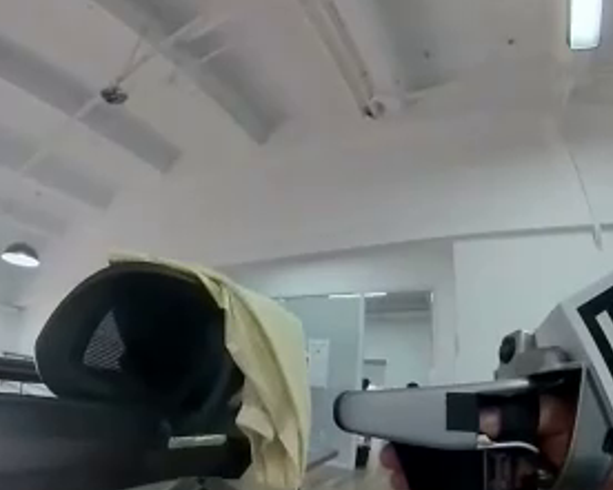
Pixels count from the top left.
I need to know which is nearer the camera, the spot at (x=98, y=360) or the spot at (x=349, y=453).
the spot at (x=98, y=360)
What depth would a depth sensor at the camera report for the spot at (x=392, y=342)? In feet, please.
15.2 feet
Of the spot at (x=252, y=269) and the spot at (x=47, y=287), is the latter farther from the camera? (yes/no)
yes
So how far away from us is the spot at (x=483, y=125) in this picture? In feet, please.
9.4 feet
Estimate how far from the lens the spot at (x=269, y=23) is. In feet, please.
8.3 feet
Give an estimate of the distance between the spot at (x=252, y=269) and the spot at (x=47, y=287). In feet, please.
12.3 feet
